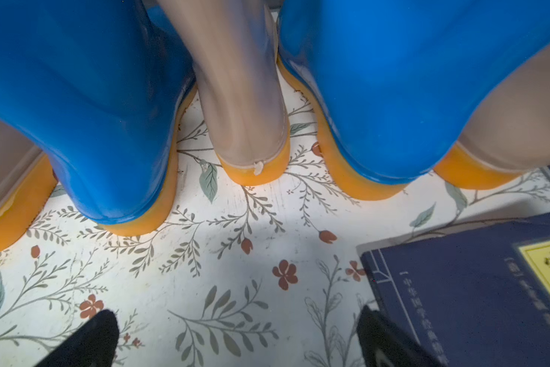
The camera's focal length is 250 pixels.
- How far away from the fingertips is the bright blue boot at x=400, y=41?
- About 139 mm
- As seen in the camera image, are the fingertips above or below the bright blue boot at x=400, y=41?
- Below
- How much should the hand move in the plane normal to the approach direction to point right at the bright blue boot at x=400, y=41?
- 76 mm right / 90 mm up
